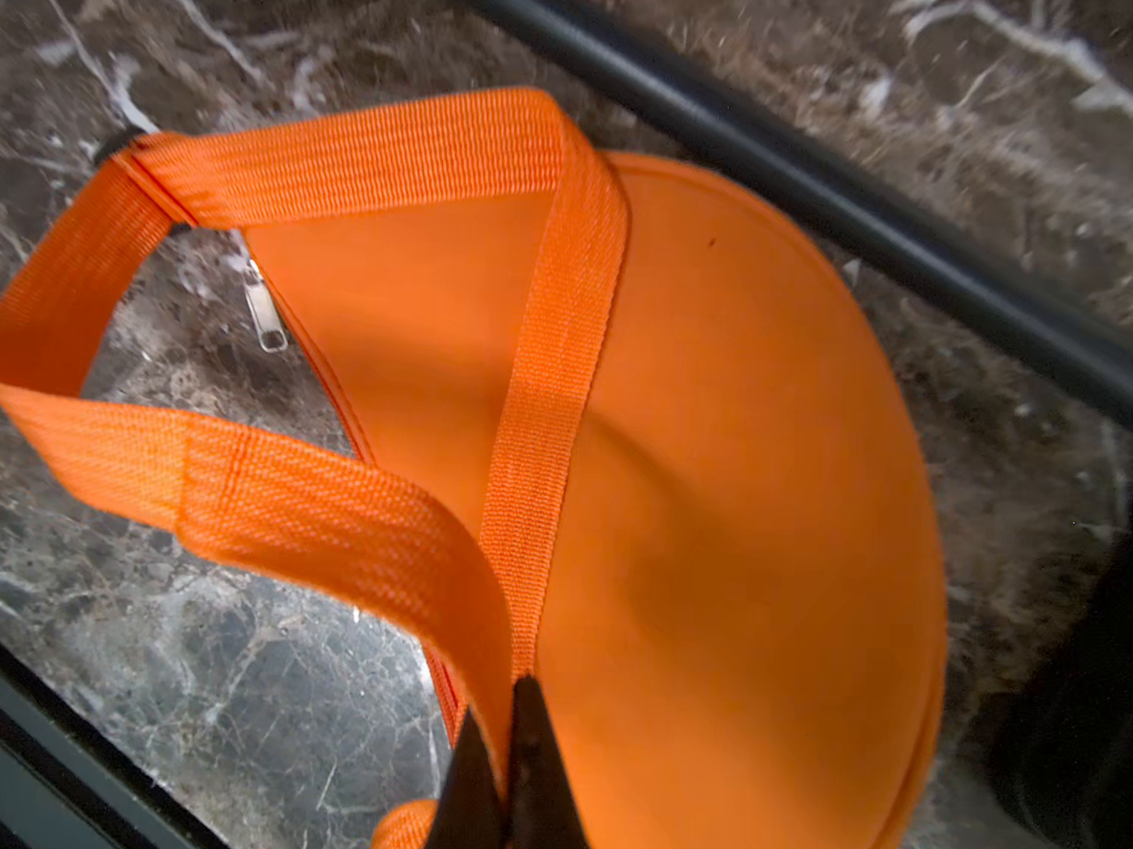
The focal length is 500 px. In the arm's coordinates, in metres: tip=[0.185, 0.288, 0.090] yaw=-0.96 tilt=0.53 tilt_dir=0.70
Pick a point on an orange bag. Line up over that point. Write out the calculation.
Orange bag: pixel (629, 503)
Spot straight below the gripper: (518, 619)
Offset right in the image ~ 0.034 m
Offset up in the image ~ 0.033 m
Image right, in the arm's axes = (cos(yaw), sin(yaw)) = (cos(-0.96), sin(-0.96)) = (0.574, -0.819)
Image up, in the arm's axes = (-sin(yaw), cos(yaw)) = (0.819, 0.574)
Move = offset right * image right + offset up * image up = 0.034 * (0.574, -0.819) + 0.033 * (0.819, 0.574) = (0.047, -0.009) m
Goal = tip + move = (0.185, 0.288) + (0.047, -0.009) = (0.232, 0.279) m
Distance to move = sqrt(0.047**2 + (-0.009)**2) = 0.048 m
Lined up to begin with (within 0.02 m)? 0.048 >= 0.02, so no
